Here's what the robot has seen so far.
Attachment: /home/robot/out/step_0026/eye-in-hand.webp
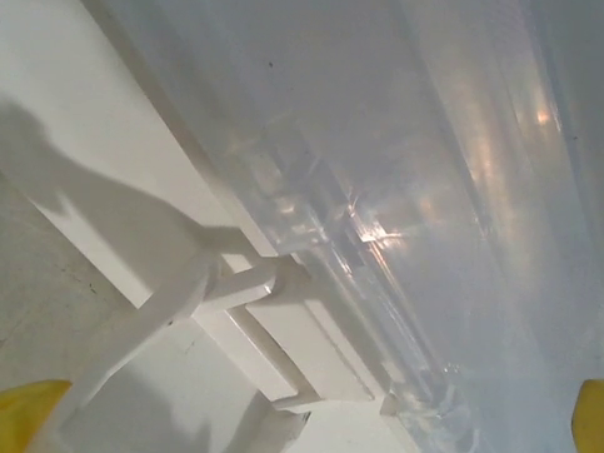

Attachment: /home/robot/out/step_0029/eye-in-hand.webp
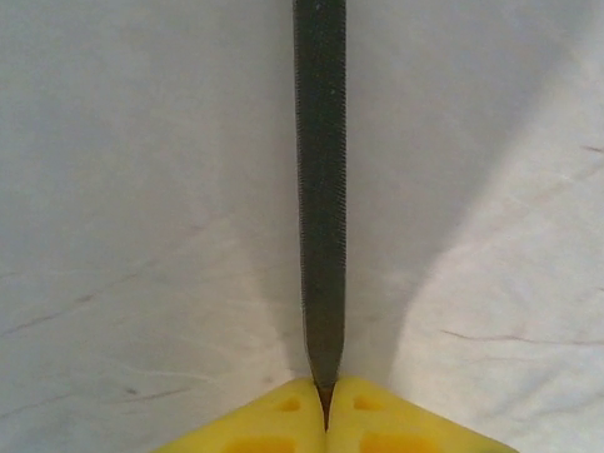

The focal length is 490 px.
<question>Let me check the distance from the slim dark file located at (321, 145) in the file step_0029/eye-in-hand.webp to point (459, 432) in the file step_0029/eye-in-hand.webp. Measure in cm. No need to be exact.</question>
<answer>5 cm</answer>
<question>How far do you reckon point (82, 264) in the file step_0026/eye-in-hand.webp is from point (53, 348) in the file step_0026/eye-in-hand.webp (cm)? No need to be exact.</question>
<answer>2 cm</answer>
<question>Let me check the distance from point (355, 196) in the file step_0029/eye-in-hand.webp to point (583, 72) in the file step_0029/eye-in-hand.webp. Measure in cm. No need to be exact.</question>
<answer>4 cm</answer>
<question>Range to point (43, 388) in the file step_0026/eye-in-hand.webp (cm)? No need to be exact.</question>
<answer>9 cm</answer>
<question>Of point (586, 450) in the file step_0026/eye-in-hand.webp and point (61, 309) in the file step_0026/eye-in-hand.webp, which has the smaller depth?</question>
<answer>point (586, 450) in the file step_0026/eye-in-hand.webp</answer>
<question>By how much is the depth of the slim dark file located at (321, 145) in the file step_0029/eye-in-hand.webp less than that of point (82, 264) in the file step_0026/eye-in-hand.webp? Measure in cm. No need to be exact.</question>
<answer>5 cm</answer>
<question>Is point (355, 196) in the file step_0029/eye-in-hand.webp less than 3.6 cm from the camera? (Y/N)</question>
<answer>N</answer>
